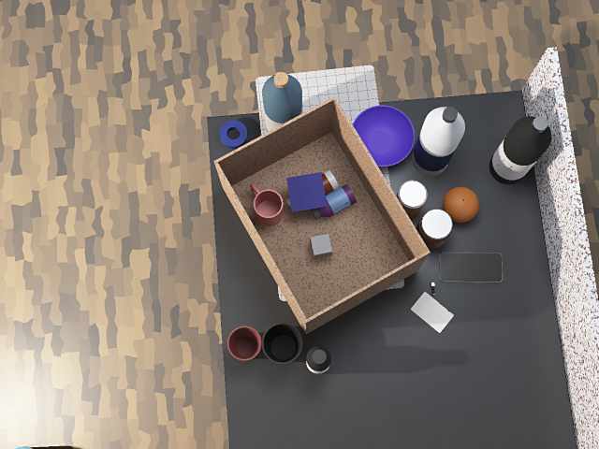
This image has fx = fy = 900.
(1) How far is pixel (x=548, y=117) from where the picture was taken, in m?
Solution: 2.02 m
(2) How far away does pixel (x=294, y=249) sit from the point where this was shot, in m?
Solution: 2.11 m
(3) Tell me the distance from the viewpoint to pixel (x=42, y=77). (in m)
Solution: 3.09 m
(4) From where this photo was taken, how far away is the cup at (x=244, y=343), in m?
Solution: 2.06 m
(5) How far back from the lens is the bottle at (x=520, y=150), in m?
Solution: 1.92 m
